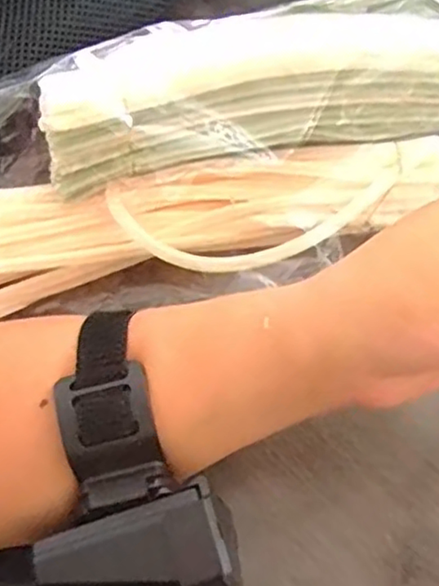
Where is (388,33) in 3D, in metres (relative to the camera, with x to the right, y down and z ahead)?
(0.085, -0.132, 0.333)

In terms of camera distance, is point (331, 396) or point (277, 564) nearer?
point (331, 396)

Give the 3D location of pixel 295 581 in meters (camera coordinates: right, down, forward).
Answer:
(0.033, 0.129, 0.297)

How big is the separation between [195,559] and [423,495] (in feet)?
0.461

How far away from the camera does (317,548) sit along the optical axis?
305 mm

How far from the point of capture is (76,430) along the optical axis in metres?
0.243

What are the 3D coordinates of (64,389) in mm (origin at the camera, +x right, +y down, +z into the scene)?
(-61, 38, 251)

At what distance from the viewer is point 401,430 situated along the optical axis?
340mm

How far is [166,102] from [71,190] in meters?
0.063

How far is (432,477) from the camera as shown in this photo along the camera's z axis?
33.0 cm

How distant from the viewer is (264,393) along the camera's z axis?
25.1cm

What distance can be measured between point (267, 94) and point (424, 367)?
6.22 inches

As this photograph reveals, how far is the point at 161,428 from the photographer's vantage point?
0.249 metres

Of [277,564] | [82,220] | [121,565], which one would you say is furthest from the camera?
[82,220]

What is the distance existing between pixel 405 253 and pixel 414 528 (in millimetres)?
146

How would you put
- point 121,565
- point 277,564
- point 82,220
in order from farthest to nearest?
point 82,220
point 277,564
point 121,565

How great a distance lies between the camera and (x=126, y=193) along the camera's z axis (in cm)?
33.2

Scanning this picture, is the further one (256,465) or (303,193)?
(303,193)

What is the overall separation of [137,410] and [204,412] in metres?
0.026

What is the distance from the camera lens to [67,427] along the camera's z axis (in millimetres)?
244

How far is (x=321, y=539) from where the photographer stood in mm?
307

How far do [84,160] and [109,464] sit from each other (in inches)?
5.66

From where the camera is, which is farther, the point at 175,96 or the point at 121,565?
the point at 175,96
